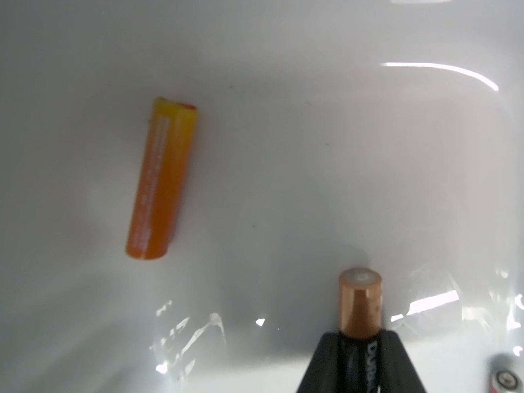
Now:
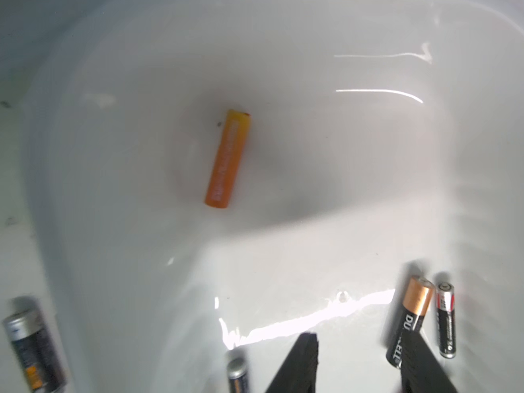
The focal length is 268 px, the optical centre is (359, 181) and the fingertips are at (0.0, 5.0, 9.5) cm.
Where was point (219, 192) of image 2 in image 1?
[145, 235]
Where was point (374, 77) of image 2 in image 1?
[406, 42]
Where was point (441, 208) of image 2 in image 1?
[513, 261]
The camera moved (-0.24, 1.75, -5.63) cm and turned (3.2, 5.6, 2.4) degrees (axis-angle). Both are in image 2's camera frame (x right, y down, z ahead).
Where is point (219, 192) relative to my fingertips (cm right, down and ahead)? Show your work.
Same point in image 1: (145, 235)
Lens distortion: small
Corrected for the turn = (145, 235) rotated by (-3.2, -5.6, -2.4) degrees = (98, 267)
Parallax in x = 98 - 219 = -121 px
Pixels from centre = 98 - 359 = -261 px
Depth = (focal length × move right - pixels from centre × move ahead) / parallax = (268 × (-0.24) - (-261) × (-5.63)) / (-121) = (-64.32 - 1469.43) / (-121) = -1533.75 / (-121) = 12.7 cm
Right of the camera = (x - centre x) × depth / focal length = (219 - 359) × 12.7 / 268 = -6.6 cm
Down from the camera = (y - centre y) × depth / focal length = (192 - 181) × 12.7 / 268 = 0.5 cm
From the fingertips = (right, down, depth) - fingertips = (-6.6, 0.5, 12.7) - (0.0, 5.0, 9.5) = (-6.6, -4.5, 3.2) cm
Between the fingers? no
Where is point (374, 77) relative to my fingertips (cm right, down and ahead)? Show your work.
Same point in image 1: (406, 42)
Lens distortion: small, but non-square pixels can throw off triangulation
Estimated depth ≈ 13.6 cm
Right of the camera ≈ 0.8 cm
Down from the camera ≈ -4.9 cm
From the fingertips = (right, down, depth) - fingertips = (0.8, -4.9, 13.6) - (0.0, 5.0, 9.5) = (0.8, -9.9, 4.1) cm
Between the fingers? no
